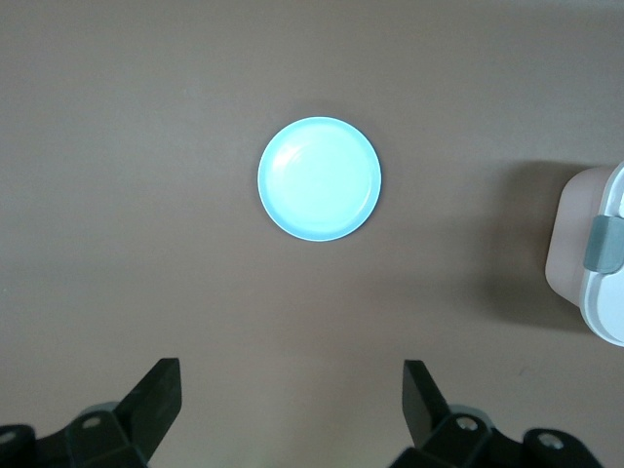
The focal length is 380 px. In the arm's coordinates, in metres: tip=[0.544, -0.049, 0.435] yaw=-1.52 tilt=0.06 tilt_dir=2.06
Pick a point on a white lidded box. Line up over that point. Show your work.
White lidded box: at (600, 259)
Spot straight below the gripper: (324, 245)
Offset right in the picture ≈ 0.321 m
Offset up in the picture ≈ 0.002 m
Picture right, in the arm's axes = (cos(yaw), sin(yaw)) = (cos(-1.52), sin(-1.52)) = (0.051, -0.999)
Picture up, in the arm's axes = (-sin(yaw), cos(yaw)) = (0.999, 0.051)
Move = offset right × picture right + offset up × picture up = 0.321 × (0.051, -0.999) + 0.002 × (0.999, 0.051) = (0.018, -0.321) m
New position = tip + move = (0.544, -0.049) + (0.018, -0.321) = (0.562, -0.370) m
Distance to move = √(0.018² + (-0.321)²) = 0.322 m
Lined up before moving (within 0.02 m)? 0.322 ≥ 0.02, so no
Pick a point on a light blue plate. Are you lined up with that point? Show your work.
Light blue plate: at (320, 178)
Spot straight below the gripper: (324, 245)
Offset right in the picture ≈ -0.004 m
Offset up in the picture ≈ 0.104 m
Picture right, in the arm's axes = (cos(yaw), sin(yaw)) = (cos(-1.52), sin(-1.52)) = (0.051, -0.999)
Picture up, in the arm's axes = (-sin(yaw), cos(yaw)) = (0.999, 0.051)
Move = offset right × picture right + offset up × picture up = -0.004 × (0.051, -0.999) + 0.104 × (0.999, 0.051) = (0.104, 0.009) m
New position = tip + move = (0.544, -0.049) + (0.104, 0.009) = (0.648, -0.040) m
Distance to move = √(0.104² + 0.009²) = 0.104 m
Lined up (within 0.02 m)? 0.104 ≥ 0.02, so no
